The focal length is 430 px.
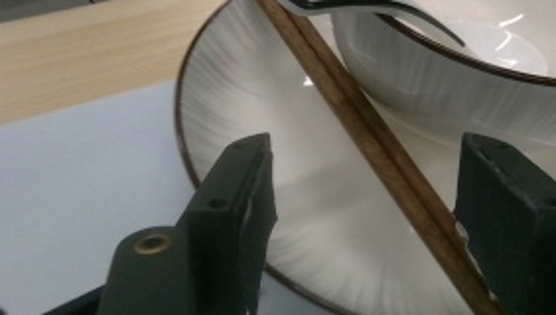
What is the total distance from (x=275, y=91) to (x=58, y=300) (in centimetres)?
10.6

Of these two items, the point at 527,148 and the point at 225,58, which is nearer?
the point at 527,148

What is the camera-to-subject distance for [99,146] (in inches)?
7.03

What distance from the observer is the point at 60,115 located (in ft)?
0.617

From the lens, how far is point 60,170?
17.3 centimetres

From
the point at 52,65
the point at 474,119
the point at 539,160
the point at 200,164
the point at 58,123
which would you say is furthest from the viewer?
the point at 52,65

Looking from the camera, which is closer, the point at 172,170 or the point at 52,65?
the point at 172,170

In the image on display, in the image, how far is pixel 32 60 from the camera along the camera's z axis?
0.241 meters

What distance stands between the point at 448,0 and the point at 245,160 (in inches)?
4.97

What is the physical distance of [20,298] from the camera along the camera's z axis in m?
0.146

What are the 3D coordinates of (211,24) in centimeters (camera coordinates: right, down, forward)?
(-2.6, -5.3, 17.2)

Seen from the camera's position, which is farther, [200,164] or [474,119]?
[200,164]

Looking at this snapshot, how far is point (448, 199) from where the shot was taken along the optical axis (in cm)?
15.3

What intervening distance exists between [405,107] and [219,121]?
0.068 meters

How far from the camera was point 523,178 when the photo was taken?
69mm

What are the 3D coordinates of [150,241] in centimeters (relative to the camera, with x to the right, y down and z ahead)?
(-2.0, 1.3, 7.2)

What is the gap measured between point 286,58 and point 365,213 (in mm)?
81

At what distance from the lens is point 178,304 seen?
0.193 feet

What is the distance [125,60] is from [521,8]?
19.8cm

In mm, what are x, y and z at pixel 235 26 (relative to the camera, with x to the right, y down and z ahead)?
(-17, -55, 180)

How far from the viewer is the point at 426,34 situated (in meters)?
0.118

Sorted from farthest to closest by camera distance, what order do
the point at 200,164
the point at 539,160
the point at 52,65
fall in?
1. the point at 52,65
2. the point at 539,160
3. the point at 200,164

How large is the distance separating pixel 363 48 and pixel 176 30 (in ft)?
0.523
